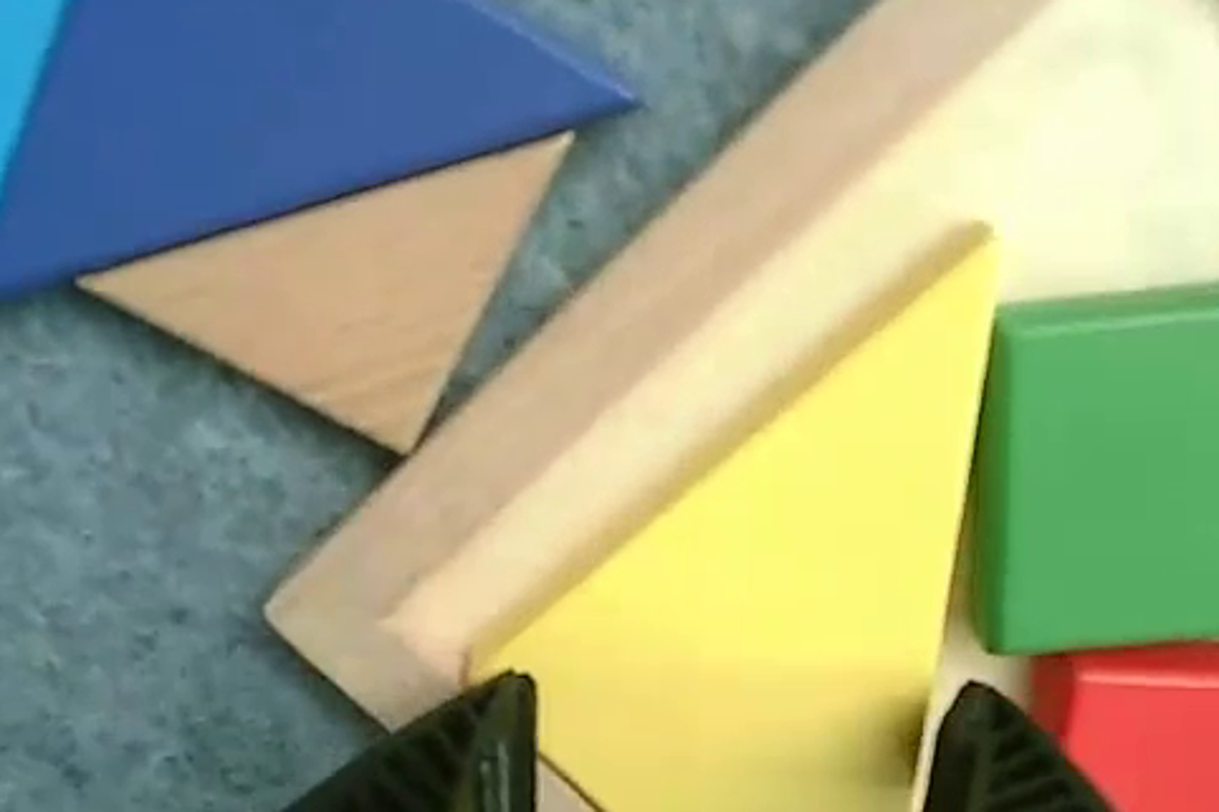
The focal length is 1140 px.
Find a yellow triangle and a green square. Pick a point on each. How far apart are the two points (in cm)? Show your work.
Yellow triangle: pixel (757, 648), depth ≈ 11.8 cm
Green square: pixel (1174, 456), depth ≈ 10.8 cm
Offset across the image ≈ 4.2 cm
Depth offset = 11.8 - 10.8 = 1.0 cm
Straight-line distance = sqrt(offset across the image^2 + depth offset^2) = sqrt(4.2^2 + 1.0^2) = 4.3 cm
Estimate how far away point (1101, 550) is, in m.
0.111
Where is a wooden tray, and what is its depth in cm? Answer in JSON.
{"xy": [605, 317], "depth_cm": 10.7}
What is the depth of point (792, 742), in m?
0.121
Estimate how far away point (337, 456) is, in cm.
12.1
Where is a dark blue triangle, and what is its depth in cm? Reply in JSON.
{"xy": [254, 64], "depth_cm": 9.9}
